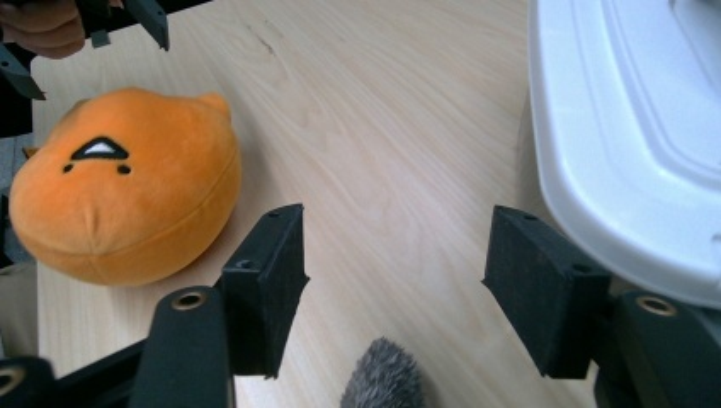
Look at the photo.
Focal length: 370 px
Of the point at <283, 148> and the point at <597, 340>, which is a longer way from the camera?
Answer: point at <283, 148>
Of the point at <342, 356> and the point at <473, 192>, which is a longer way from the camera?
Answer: point at <473, 192>
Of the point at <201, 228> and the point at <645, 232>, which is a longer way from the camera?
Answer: point at <201, 228>
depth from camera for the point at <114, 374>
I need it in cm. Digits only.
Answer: 6.2
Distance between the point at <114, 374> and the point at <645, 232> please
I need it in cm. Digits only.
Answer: 13.8
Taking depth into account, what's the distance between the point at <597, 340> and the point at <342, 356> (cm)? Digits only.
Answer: 17.0
